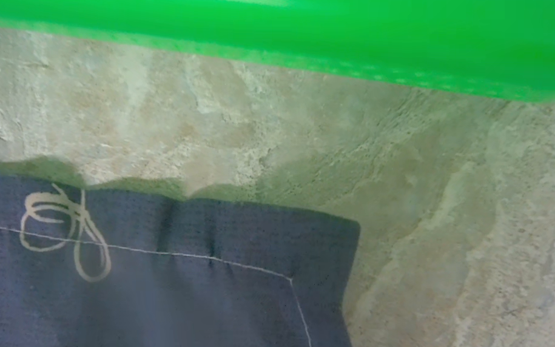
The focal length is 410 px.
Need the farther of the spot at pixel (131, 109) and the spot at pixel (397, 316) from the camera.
spot at pixel (131, 109)

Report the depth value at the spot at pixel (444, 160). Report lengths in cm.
14.4

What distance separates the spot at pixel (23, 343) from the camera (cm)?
14.8

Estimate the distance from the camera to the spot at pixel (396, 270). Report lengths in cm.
14.0

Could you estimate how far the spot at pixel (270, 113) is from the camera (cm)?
15.4

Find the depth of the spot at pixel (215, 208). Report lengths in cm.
14.9

